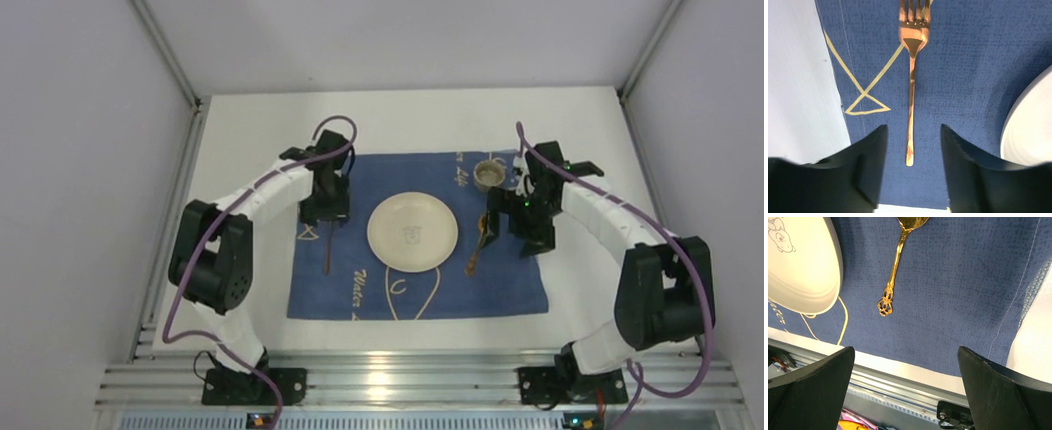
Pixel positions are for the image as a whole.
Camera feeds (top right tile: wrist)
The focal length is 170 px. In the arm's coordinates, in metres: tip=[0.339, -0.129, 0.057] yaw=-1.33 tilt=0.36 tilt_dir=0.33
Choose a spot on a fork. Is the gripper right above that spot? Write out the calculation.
Fork: pixel (911, 88)
Going straight down, the gripper lands at: (915, 107)
Offset right in the image ≈ -0.003 m
Offset up in the image ≈ 0.021 m
Image right, in the arm's axes = (cos(yaw), sin(yaw)) = (cos(-1.33), sin(-1.33)) = (0.238, -0.971)
Image up, in the arm's axes = (-sin(yaw), cos(yaw)) = (0.971, 0.238)
Move = offset right × image right + offset up × image up = -0.003 × (0.238, -0.971) + 0.021 × (0.971, 0.238) = (0.020, 0.008) m
New position = tip + move = (0.339, -0.129) + (0.020, 0.008) = (0.359, -0.121) m
Length of the move = √(0.020² + 0.008²) = 0.022 m
Lined up (within 0.02 m)? 0.022 ≥ 0.02, so no
